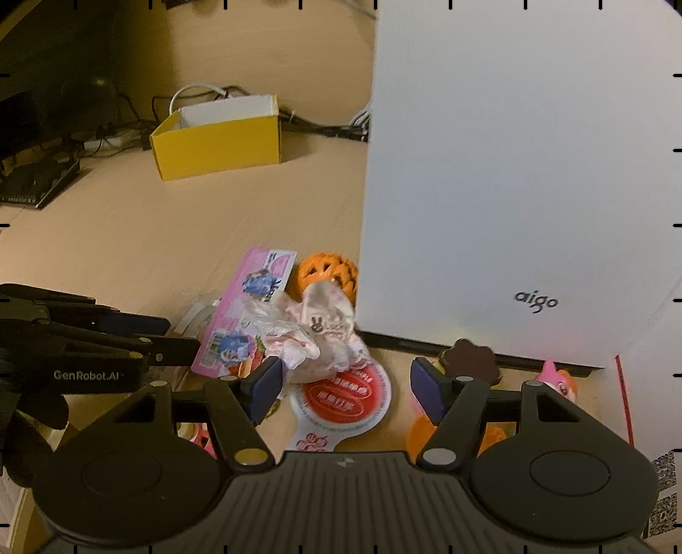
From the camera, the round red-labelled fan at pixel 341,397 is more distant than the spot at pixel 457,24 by 3.9 inches.
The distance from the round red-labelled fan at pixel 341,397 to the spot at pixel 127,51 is 30.0 inches.
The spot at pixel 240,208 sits 13.6 inches from the camera.
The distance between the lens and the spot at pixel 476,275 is 5.8 inches.
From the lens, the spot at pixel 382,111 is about 4.1 inches away.
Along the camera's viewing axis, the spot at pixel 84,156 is 22.8 inches out.
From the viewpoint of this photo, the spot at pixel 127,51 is 17.3 inches away.
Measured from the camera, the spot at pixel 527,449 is 2.0 inches away.
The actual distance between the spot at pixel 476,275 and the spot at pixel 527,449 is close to 4.2 inches.
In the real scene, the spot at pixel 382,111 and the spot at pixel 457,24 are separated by 1.8 inches, point to point.
